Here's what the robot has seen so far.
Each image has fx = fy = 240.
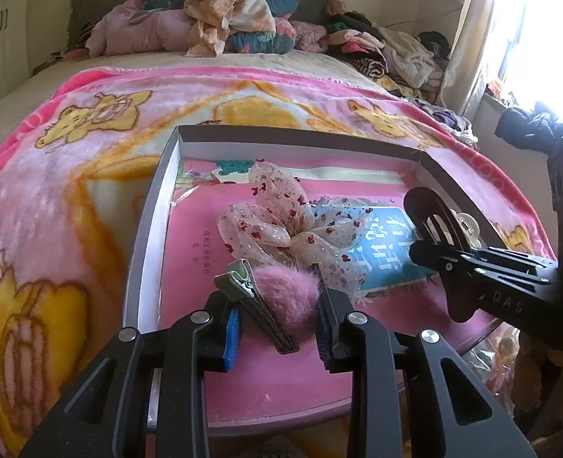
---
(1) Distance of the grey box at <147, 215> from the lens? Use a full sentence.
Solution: The grey box at <147, 215> sits 12.4 cm from the camera.
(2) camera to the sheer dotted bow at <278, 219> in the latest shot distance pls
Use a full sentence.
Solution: Measured from the camera, the sheer dotted bow at <278, 219> in the latest shot is 14.7 cm away.
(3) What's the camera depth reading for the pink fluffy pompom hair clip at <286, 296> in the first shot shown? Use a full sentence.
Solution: The pink fluffy pompom hair clip at <286, 296> in the first shot shown is at a depth of 8.9 cm.
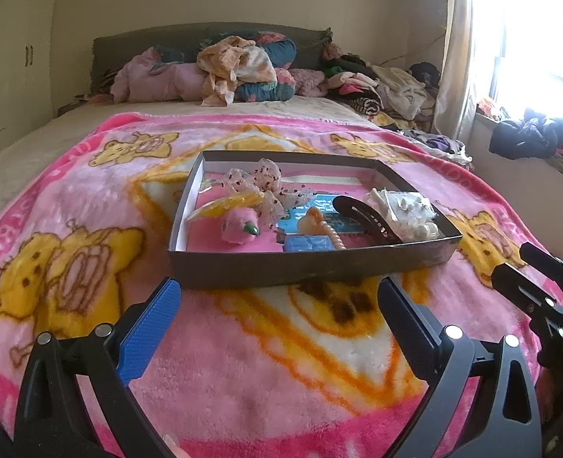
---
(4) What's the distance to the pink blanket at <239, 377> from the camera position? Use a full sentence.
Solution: The pink blanket at <239, 377> is at a depth of 13.9 cm.
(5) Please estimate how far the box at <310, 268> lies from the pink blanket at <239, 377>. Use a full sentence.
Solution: The 3D distance between the box at <310, 268> and the pink blanket at <239, 377> comes to 10.0 cm.
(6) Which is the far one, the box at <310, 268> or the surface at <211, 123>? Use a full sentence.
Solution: Of the box at <310, 268> and the surface at <211, 123>, the more remote from the camera is the surface at <211, 123>.
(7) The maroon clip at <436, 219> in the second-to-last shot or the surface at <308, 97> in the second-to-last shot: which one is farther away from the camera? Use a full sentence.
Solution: Depth comparison of the maroon clip at <436, 219> in the second-to-last shot and the surface at <308, 97> in the second-to-last shot: the farther is the surface at <308, 97> in the second-to-last shot.
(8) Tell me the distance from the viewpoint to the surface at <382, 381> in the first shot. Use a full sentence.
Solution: The camera depth at the surface at <382, 381> in the first shot is 5.1 cm.
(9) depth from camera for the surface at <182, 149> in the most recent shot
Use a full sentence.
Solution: In camera coordinates, the surface at <182, 149> in the most recent shot has a depth of 44.1 cm.
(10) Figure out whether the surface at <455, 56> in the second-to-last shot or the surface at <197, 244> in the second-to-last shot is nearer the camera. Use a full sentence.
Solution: In the depth comparison of the surface at <197, 244> in the second-to-last shot and the surface at <455, 56> in the second-to-last shot, the closer one is the surface at <197, 244> in the second-to-last shot.
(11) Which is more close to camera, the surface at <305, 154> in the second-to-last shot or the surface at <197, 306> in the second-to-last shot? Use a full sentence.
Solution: Between the surface at <305, 154> in the second-to-last shot and the surface at <197, 306> in the second-to-last shot, the one more in the foreground is the surface at <197, 306> in the second-to-last shot.
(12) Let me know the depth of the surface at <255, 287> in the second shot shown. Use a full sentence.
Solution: The depth of the surface at <255, 287> in the second shot shown is 19.7 cm.
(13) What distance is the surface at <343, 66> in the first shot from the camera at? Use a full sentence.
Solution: The depth of the surface at <343, 66> in the first shot is 92.8 cm.
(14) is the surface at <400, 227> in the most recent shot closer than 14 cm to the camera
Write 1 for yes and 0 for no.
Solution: 0
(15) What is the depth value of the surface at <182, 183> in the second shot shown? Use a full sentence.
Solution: The estimated depth of the surface at <182, 183> in the second shot shown from the camera is 32.8 cm.
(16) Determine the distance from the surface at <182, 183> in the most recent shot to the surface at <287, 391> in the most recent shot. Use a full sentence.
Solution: In the real scene, the surface at <182, 183> in the most recent shot and the surface at <287, 391> in the most recent shot are separated by 29.8 cm, point to point.
